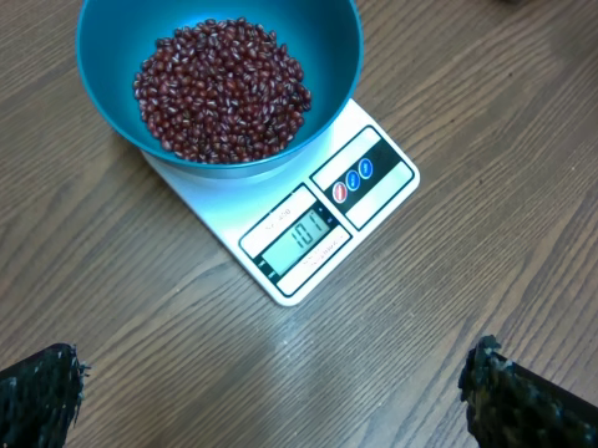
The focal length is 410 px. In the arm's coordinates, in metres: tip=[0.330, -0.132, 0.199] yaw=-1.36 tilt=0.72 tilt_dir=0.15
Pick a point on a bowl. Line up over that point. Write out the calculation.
Bowl: at (116, 75)
Spot straight below the gripper: (260, 346)
Error right in the image ≈ -0.100 m
Error up in the image ≈ 0.171 m
Image right, in the arm's axes = (cos(yaw), sin(yaw)) = (cos(-1.36), sin(-1.36)) = (0.209, -0.978)
Image up, in the arm's axes = (-sin(yaw), cos(yaw)) = (0.978, 0.209)
Move = error right × image right + error up × image up = -0.100 × (0.209, -0.978) + 0.171 × (0.978, 0.209) = (0.146, 0.134) m
Goal = tip + move = (0.330, -0.132) + (0.146, 0.134) = (0.476, 0.002) m
Distance to move = √(0.146² + 0.134²) = 0.198 m
Lined up before the move (within 0.02 m)? 0.198 ≥ 0.02, so no
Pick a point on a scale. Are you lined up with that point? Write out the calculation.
Scale: at (308, 237)
Spot straight below the gripper: (260, 346)
Error right in the image ≈ 0.032 m
Error up in the image ≈ 0.078 m
Image right, in the arm's axes = (cos(yaw), sin(yaw)) = (cos(-1.36), sin(-1.36)) = (0.209, -0.978)
Image up, in the arm's axes = (-sin(yaw), cos(yaw)) = (0.978, 0.209)
Move = error right × image right + error up × image up = 0.032 × (0.209, -0.978) + 0.078 × (0.978, 0.209) = (0.083, -0.015) m
Goal = tip + move = (0.330, -0.132) + (0.083, -0.015) = (0.413, -0.147) m
Distance to move = √(0.083² + (-0.015)²) = 0.084 m
Lined up (within 0.02 m)? 0.084 ≥ 0.02, so no
